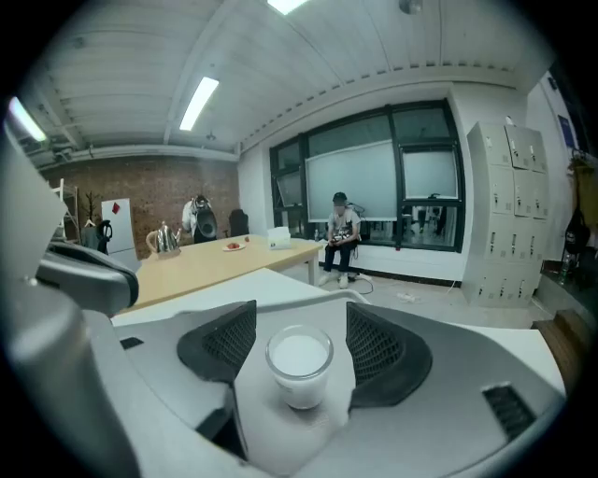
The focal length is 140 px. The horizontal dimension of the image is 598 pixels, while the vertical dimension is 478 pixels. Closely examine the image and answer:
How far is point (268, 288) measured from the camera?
37.1cm

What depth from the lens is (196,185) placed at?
2.75 meters

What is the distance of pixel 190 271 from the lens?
1.723ft

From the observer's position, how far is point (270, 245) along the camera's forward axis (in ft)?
2.62

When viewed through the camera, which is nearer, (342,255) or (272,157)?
(342,255)

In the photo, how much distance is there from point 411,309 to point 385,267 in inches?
30.30

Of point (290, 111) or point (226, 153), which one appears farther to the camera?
point (226, 153)

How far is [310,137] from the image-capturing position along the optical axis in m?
2.47

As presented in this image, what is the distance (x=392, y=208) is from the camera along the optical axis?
1.82 meters

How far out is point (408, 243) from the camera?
5.741 ft

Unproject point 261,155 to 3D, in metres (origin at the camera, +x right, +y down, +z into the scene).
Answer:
(-0.854, -1.794, 2.848)

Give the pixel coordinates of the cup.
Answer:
(300, 359)

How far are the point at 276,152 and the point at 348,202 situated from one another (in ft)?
6.84

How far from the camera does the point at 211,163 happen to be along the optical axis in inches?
115.87

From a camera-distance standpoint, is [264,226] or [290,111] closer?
[290,111]

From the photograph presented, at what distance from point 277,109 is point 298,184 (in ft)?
4.88

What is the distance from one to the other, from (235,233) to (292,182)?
1.93 metres

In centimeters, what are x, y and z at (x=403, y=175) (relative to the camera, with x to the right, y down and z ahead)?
(145.4, -85.1, 162.8)
